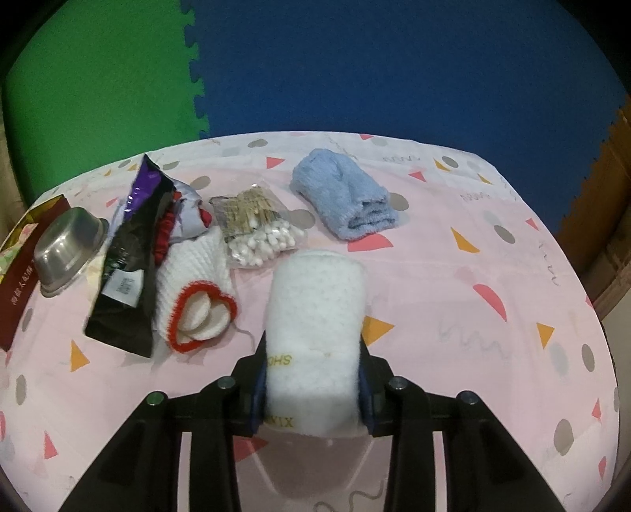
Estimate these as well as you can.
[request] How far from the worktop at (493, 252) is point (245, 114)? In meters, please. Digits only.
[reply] 0.418
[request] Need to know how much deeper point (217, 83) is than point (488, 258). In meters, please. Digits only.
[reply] 0.113
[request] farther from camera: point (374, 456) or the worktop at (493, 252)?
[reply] worktop at (493, 252)
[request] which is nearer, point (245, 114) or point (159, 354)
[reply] point (159, 354)
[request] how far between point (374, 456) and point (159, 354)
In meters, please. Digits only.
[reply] 0.138
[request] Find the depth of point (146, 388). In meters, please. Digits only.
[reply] 0.109
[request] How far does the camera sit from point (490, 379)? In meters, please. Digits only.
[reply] 0.113
